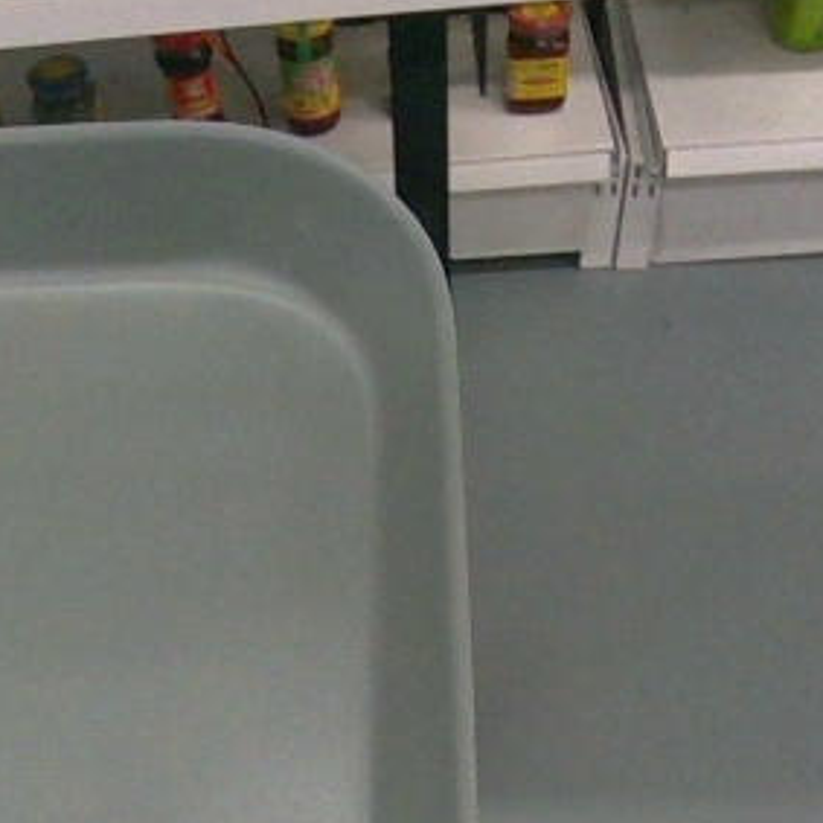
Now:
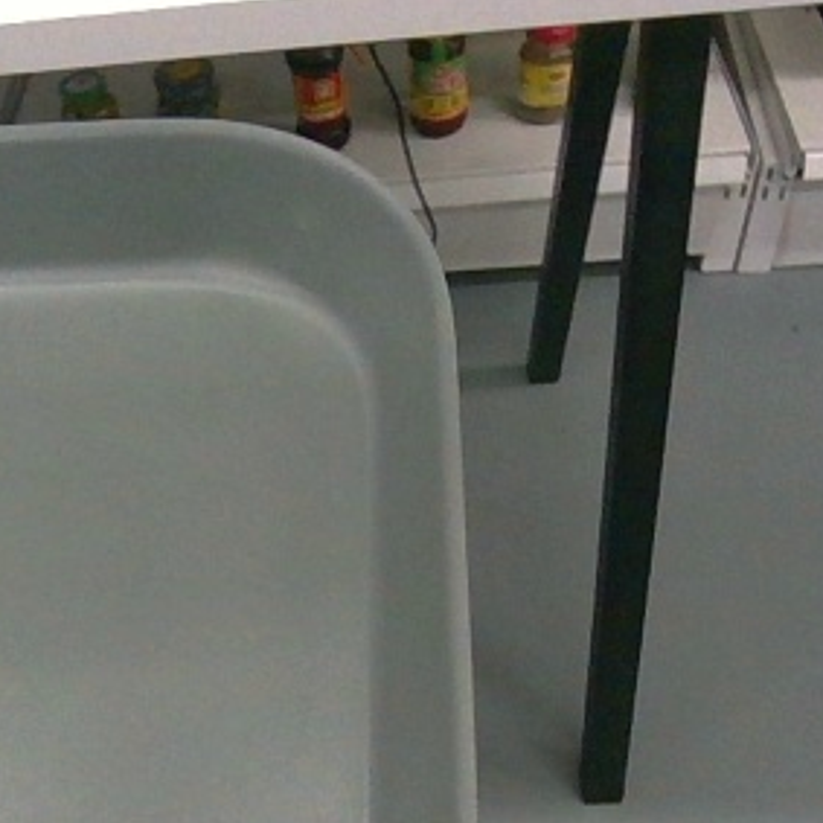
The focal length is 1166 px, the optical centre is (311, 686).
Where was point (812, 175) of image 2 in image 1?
[677, 173]
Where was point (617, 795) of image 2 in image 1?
hidden
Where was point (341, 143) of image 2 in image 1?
hidden
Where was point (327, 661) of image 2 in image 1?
moved
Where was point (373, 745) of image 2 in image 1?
moved
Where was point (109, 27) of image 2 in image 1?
out of view
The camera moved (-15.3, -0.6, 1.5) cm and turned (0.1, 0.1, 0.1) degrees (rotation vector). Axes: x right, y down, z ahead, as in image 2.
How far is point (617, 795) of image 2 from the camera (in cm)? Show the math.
In image 1: hidden, so can't triangulate
Estimated depth ≈ 104.7 cm
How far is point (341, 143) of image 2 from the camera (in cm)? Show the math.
In image 1: hidden, so can't triangulate
Estimated depth ≈ 136.0 cm
